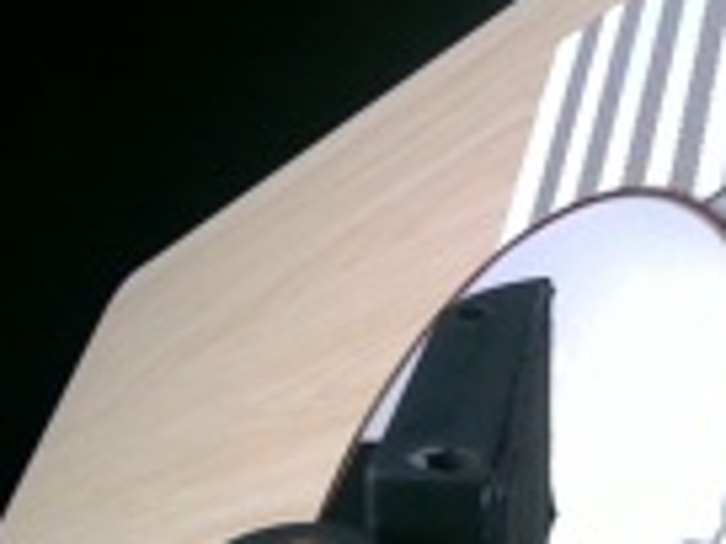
Operator: Which is farther from the spot the photo was taken from, the surface at 461,136 or the surface at 515,248?
Robot: surface at 461,136
Operator: Where along the depth axis is the surface at 547,2, counting from the camera in mm? Just the number.
Robot: 473
Operator: The surface at 461,232 is how far from the camera in mm? Just the number.
Robot: 425
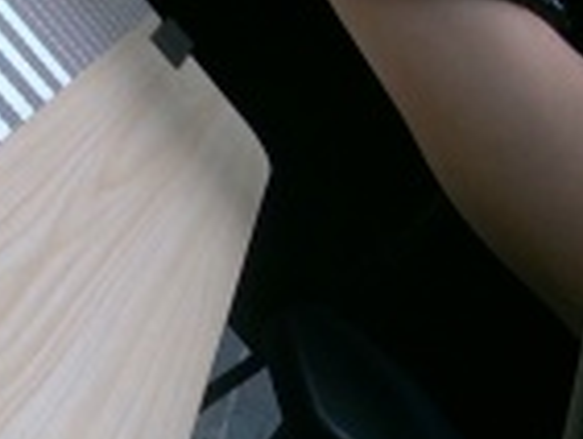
Operator: Which is farther from the spot the photo was taken from, the surface at 523,68 or the surface at 76,316?
Robot: surface at 523,68
Operator: Where along the depth axis is the surface at 105,300, counting from the camera in mm? Just the number.
Robot: 263
Operator: The surface at 262,171 is how far from the camera in mm? Just the number.
Robot: 474
